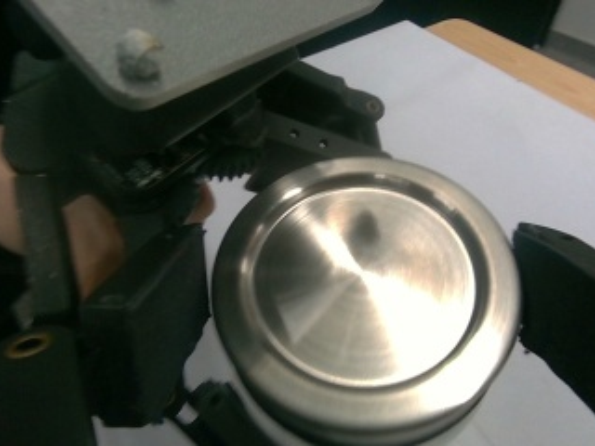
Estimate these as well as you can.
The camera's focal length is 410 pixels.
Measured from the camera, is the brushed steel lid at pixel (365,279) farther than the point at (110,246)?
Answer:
Nope.
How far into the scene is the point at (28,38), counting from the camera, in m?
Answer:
Close to 0.089 meters.
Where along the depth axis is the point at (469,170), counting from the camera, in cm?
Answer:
Depth: 36.2 centimeters.
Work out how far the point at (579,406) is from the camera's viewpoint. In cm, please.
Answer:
Somewhere near 22.8 centimeters.
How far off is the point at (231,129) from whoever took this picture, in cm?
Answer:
Somewhere near 11.3 centimeters.
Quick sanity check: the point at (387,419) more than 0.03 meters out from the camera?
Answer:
Yep.
